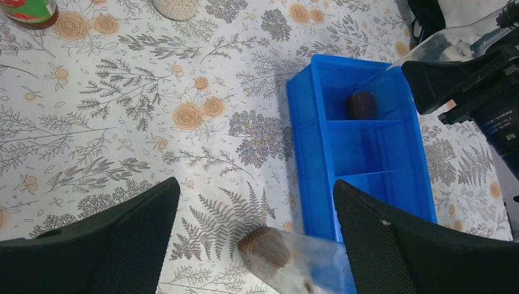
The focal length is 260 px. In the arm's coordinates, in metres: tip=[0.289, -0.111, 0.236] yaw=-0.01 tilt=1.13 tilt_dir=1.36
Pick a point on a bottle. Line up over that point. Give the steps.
Bottle: pixel (33, 13)
Spot straight below the gripper: (192, 196)
Offset right in the picture ~ -0.191 m
Offset up in the picture ~ 0.194 m
Picture right, in the arm's axes = (cos(yaw), sin(yaw)) = (cos(-0.01), sin(-0.01)) = (1.000, -0.010)
Picture up, in the arm's axes = (-sin(yaw), cos(yaw)) = (0.010, 1.000)
Move = offset right * picture right + offset up * picture up = -0.191 * (1.000, -0.010) + 0.194 * (0.010, 1.000) = (-0.189, 0.196) m
Target = tip + move = (0.289, -0.111) + (-0.189, 0.196) = (0.100, 0.085) m
Distance to move = sqrt((-0.189)**2 + 0.196**2) = 0.272 m
Lined up to begin with (within 0.02 m)? 0.272 >= 0.02, so no
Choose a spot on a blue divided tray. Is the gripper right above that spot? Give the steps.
Blue divided tray: pixel (366, 152)
Spot straight below the gripper: (192, 196)
Offset right in the picture ~ 0.307 m
Offset up in the picture ~ 0.084 m
Picture right, in the arm's axes = (cos(yaw), sin(yaw)) = (cos(-0.01), sin(-0.01)) = (1.000, -0.010)
Picture up, in the arm's axes = (-sin(yaw), cos(yaw)) = (0.010, 1.000)
Move = offset right * picture right + offset up * picture up = 0.307 * (1.000, -0.010) + 0.084 * (0.010, 1.000) = (0.308, 0.081) m
Target = tip + move = (0.289, -0.111) + (0.308, 0.081) = (0.597, -0.030) m
Distance to move = sqrt(0.308**2 + 0.081**2) = 0.318 m
Lined up (within 0.02 m)? 0.318 >= 0.02, so no
